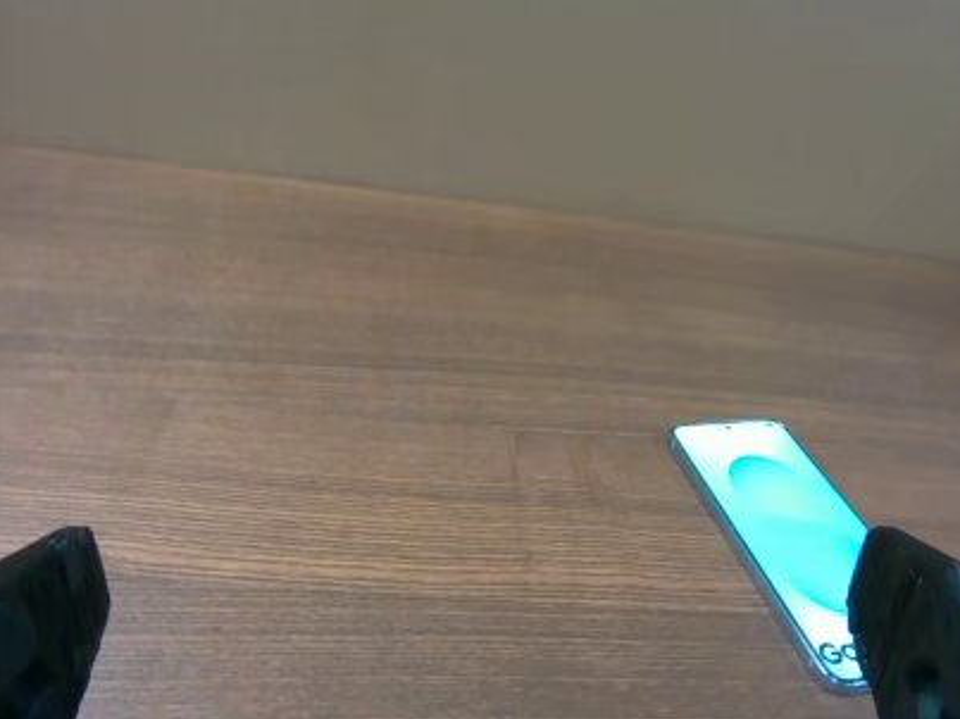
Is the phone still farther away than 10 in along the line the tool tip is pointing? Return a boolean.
False
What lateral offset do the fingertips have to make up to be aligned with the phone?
5.5 in right.
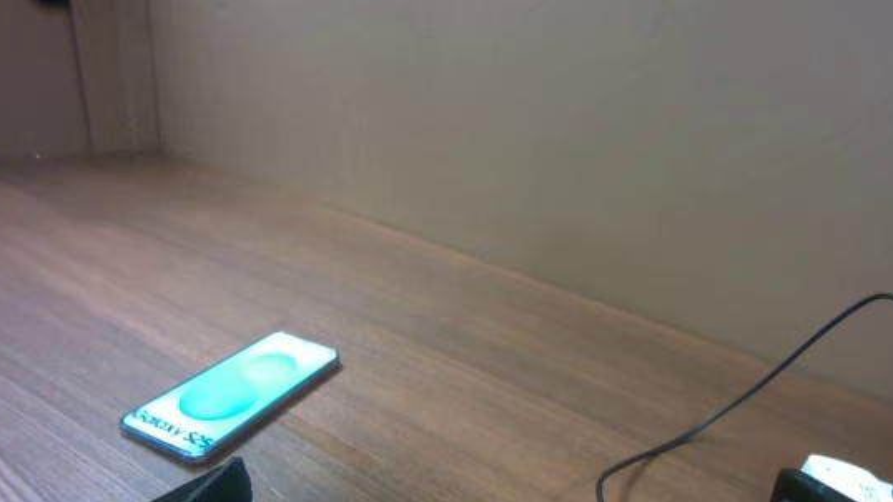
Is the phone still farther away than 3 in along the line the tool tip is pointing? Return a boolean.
True
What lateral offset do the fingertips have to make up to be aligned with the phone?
8.3 in left.
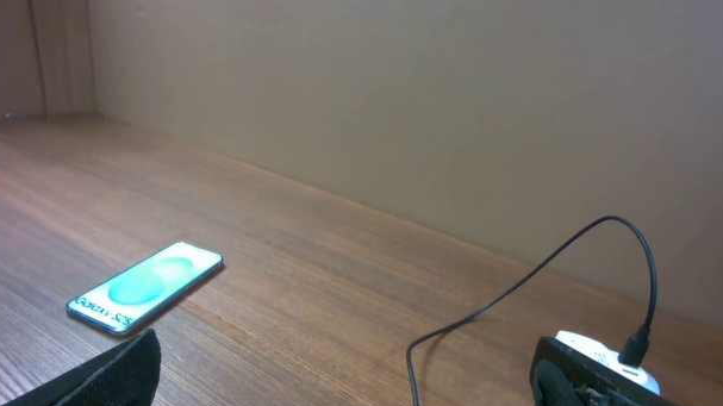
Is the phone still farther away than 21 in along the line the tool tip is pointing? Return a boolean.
False
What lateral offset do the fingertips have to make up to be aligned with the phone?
8.3 in left.
